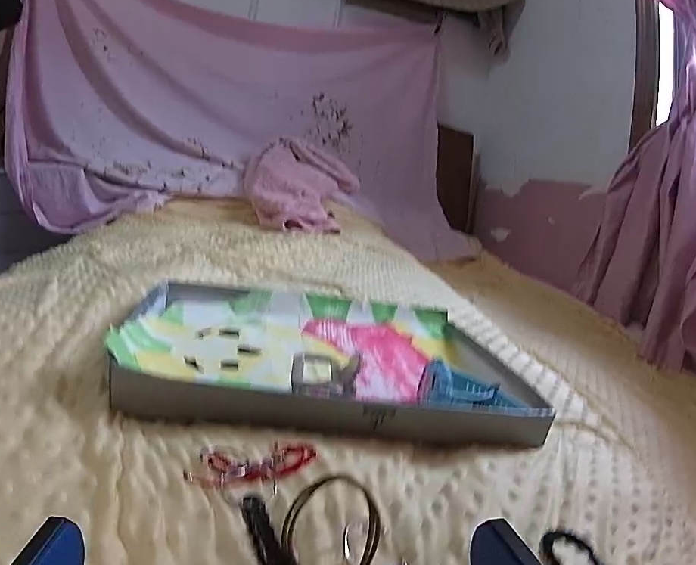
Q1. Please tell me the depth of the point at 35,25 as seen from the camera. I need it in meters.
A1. 1.229

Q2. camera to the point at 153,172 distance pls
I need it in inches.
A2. 52.3

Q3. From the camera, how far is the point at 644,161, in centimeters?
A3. 105.9

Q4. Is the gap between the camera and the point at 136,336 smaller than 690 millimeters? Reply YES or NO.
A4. YES

